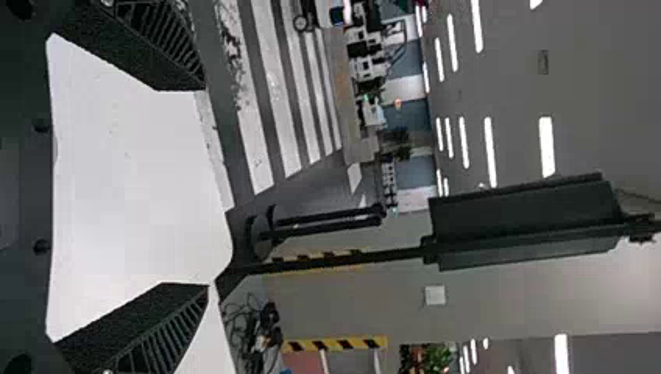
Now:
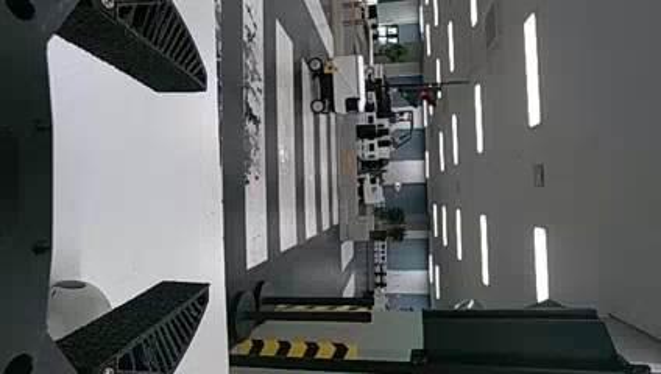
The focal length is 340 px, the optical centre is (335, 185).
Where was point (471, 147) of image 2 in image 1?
[470, 48]
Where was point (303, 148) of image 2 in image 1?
[292, 71]
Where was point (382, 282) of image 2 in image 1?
[393, 203]
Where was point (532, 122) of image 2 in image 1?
[533, 3]
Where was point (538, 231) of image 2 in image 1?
[543, 121]
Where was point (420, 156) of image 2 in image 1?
[417, 70]
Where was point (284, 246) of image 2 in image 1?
[289, 172]
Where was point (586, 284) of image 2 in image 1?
[593, 164]
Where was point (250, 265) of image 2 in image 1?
[257, 191]
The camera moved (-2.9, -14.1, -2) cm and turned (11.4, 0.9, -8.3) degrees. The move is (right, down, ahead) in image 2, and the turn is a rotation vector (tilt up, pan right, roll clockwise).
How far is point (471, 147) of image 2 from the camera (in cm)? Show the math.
In image 1: (470, 48)
Lens distortion: small
Corrected for the turn = (470, 48) rotated by (-11.4, -0.9, 8.3) degrees = (470, 141)
Parallax in y = 141 − 147 = -6 px, too small to triangulate
Estimated depth ≈ 682.7 cm
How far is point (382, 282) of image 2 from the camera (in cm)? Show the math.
In image 1: (393, 203)
Lens distortion: small
Corrected for the turn = (393, 203) rotated by (-11.4, -0.9, 8.3) degrees = (381, 280)
Parallax in y = 280 − 282 = -2 px, too small to triangulate
Estimated depth ≈ 1336.5 cm
